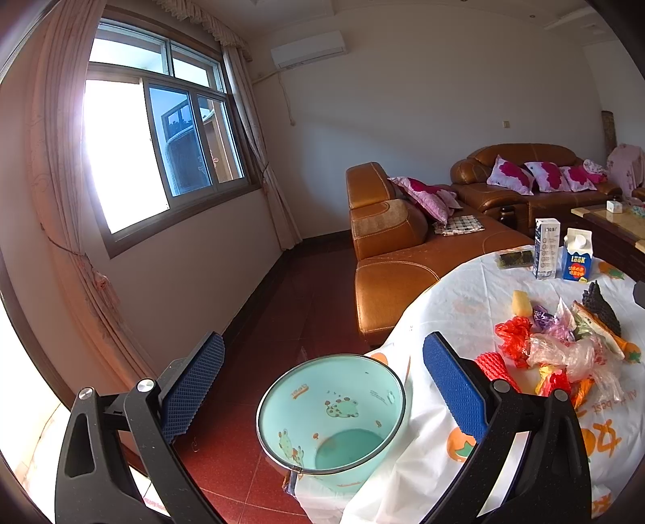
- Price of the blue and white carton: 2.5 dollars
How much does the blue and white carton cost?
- 2.5 dollars
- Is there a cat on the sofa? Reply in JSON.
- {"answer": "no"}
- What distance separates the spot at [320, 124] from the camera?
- About 2.44 metres from the camera.
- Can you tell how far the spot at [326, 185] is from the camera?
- Close to 2.70 metres.
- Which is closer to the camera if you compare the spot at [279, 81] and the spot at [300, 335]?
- I'd say the spot at [300, 335].
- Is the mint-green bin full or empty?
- The mint-green bin is empty.
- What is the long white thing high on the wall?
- An air conditioner
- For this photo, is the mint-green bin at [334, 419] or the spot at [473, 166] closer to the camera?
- The mint-green bin at [334, 419] is the nearer one.
